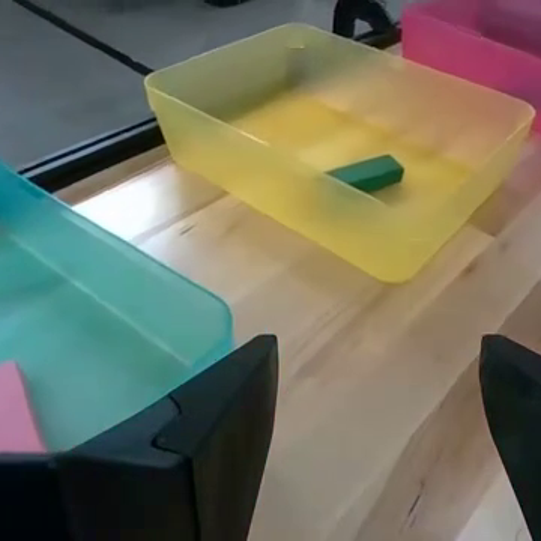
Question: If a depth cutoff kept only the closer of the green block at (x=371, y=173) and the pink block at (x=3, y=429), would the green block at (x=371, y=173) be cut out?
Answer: Yes.

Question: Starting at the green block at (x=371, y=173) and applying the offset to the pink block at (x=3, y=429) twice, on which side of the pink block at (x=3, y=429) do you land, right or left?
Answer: Left.

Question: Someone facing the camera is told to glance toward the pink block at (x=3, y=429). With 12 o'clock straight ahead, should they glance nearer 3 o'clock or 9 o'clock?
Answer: 3 o'clock.

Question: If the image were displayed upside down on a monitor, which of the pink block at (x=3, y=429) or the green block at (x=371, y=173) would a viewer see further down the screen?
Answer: The green block.

